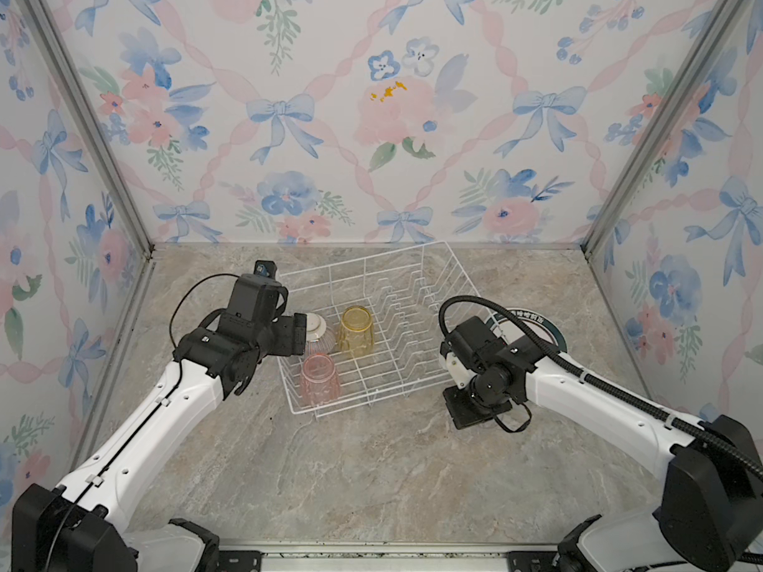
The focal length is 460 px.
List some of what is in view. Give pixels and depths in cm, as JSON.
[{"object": "pink glass cup", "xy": [320, 383], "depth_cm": 87.1}]
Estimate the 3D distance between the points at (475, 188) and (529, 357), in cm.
63.5
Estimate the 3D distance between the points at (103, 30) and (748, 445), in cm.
111.3
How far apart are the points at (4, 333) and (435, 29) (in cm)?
90.6
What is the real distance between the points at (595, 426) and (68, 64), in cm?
105.1
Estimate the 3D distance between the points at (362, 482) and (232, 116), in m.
0.781
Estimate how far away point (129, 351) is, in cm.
103.9
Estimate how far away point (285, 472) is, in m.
0.862
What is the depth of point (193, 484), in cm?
85.0
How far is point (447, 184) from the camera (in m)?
1.123
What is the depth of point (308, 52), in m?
0.896
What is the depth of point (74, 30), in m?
0.848
